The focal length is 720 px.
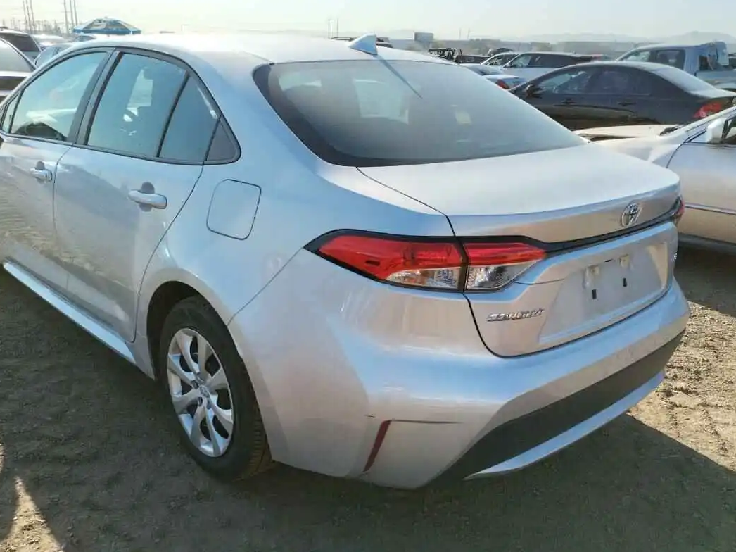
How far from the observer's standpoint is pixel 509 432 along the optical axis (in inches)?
80.7

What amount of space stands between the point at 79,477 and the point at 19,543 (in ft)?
1.27

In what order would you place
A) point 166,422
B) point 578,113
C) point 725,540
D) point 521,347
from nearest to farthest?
point 521,347 < point 725,540 < point 166,422 < point 578,113

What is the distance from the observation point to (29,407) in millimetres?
3144

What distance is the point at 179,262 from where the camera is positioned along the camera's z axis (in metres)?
2.45

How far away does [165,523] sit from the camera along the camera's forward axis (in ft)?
8.01

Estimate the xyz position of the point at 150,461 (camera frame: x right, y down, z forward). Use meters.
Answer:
(-0.85, 0.73, 2.80)

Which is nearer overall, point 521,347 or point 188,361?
point 521,347

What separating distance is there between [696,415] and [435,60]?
200cm

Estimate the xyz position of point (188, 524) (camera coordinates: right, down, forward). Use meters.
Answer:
(-0.62, 0.85, 2.44)

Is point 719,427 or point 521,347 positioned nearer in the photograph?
point 521,347

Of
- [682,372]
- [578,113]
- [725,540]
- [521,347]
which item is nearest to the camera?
[521,347]

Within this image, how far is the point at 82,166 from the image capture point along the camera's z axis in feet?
10.2

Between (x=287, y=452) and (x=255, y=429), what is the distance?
0.14 metres

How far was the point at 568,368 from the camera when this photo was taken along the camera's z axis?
2.11 metres

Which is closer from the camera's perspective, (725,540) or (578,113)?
(725,540)

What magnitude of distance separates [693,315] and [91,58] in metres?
3.68

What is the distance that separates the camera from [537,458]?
7.13 ft

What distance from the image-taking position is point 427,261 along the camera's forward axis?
1.92 meters

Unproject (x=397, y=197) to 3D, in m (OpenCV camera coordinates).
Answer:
(0.08, -0.22, 2.02)

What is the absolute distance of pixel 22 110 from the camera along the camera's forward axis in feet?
12.9

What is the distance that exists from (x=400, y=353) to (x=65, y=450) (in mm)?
1646

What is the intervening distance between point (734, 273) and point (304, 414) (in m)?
4.29
